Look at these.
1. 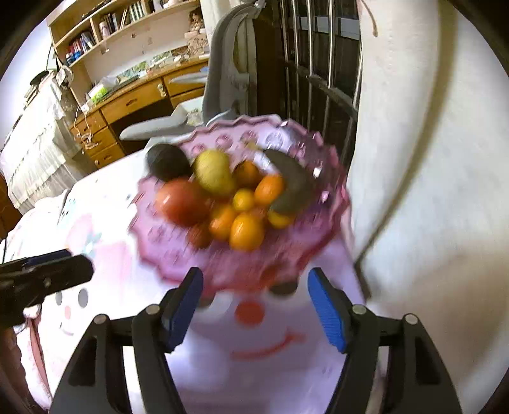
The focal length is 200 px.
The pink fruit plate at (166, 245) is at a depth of 208 mm.
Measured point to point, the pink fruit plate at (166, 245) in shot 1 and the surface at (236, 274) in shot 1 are 95 mm apart.
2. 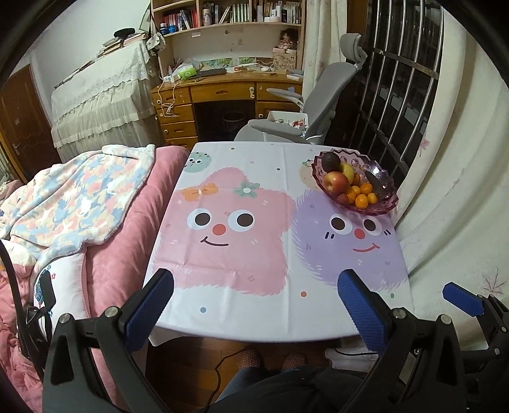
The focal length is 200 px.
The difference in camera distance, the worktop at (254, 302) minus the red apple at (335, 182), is -105 mm.
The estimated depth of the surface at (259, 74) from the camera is 1206 mm.
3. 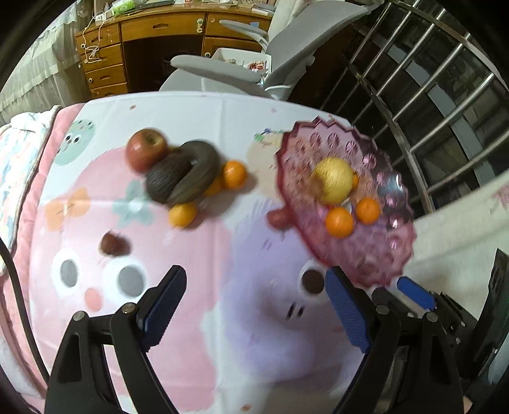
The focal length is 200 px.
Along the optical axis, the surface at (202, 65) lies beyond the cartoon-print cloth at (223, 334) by 145 mm.
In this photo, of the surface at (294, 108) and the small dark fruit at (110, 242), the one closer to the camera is the small dark fruit at (110, 242).
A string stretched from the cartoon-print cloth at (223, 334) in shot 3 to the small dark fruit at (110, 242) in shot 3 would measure 178 mm.
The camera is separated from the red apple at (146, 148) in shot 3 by 214 mm.
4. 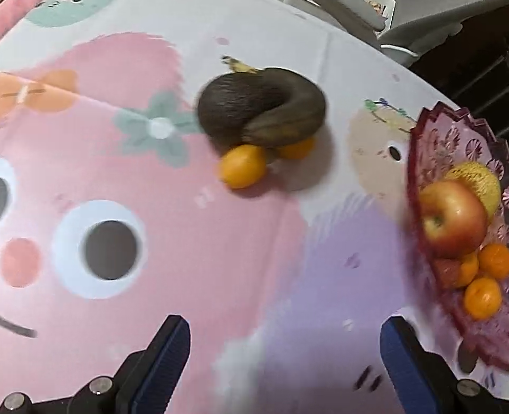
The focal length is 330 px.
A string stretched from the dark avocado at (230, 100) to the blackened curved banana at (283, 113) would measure 37 mm.
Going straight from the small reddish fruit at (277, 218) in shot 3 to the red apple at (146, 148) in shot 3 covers 193 mm.
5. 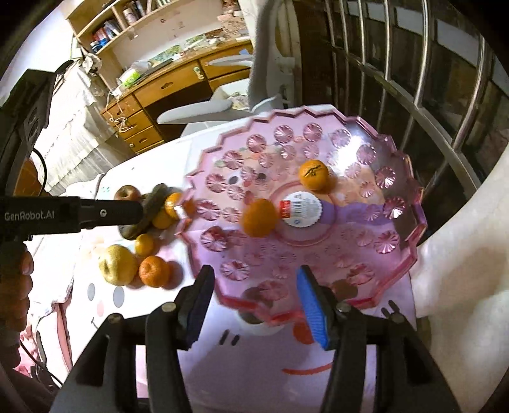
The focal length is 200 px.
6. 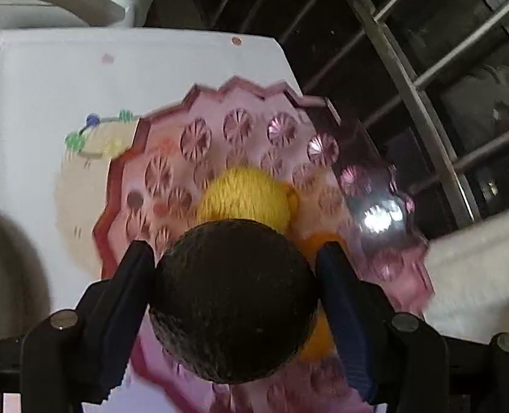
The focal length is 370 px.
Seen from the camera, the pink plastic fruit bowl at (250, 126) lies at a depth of 301 mm.
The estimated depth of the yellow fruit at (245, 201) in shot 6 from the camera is 238 mm.
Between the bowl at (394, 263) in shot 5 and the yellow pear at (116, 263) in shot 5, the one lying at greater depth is the yellow pear.
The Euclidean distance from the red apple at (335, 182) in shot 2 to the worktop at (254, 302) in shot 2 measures 357 mm.
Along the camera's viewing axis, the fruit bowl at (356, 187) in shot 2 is 520 mm out.
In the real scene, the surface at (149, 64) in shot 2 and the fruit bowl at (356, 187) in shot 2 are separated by 1746 mm, point to point.
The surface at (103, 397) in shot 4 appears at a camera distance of 67 mm.
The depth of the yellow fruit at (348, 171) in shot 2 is 507 mm.
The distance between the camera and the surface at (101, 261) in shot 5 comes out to 232 mm.
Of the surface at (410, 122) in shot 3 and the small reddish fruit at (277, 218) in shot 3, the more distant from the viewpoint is the surface at (410, 122) in shot 3.
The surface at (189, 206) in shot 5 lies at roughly 219 mm from the camera.
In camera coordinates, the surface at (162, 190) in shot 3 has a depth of 204 mm.
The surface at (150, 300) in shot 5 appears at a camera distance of 243 mm.
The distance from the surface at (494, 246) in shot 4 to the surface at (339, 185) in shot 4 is 195 mm.
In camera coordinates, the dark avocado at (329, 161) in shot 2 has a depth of 491 mm.
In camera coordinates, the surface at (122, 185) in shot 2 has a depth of 769 mm.
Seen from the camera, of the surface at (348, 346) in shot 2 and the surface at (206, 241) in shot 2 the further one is the surface at (348, 346) in shot 2.
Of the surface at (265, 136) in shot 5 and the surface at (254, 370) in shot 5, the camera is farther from the surface at (265, 136) in shot 5.
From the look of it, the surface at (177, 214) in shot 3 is 222 mm from the camera.
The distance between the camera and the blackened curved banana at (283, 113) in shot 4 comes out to 213 mm.
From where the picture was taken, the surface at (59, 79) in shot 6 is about 279 mm away.
